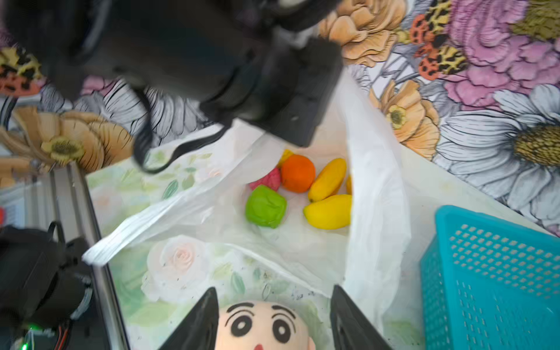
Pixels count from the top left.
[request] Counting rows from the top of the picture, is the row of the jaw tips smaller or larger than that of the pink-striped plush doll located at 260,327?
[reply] The row number is smaller for the jaw tips.
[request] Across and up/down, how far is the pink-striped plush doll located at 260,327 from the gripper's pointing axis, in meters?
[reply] Move the gripper 0.013 m to the left and 0.135 m down.
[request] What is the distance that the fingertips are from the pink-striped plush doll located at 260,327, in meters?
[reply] 0.149 m away.
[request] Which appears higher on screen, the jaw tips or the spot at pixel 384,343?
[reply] The jaw tips are higher in the image.
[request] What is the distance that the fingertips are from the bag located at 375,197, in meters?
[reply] 0.143 m away.
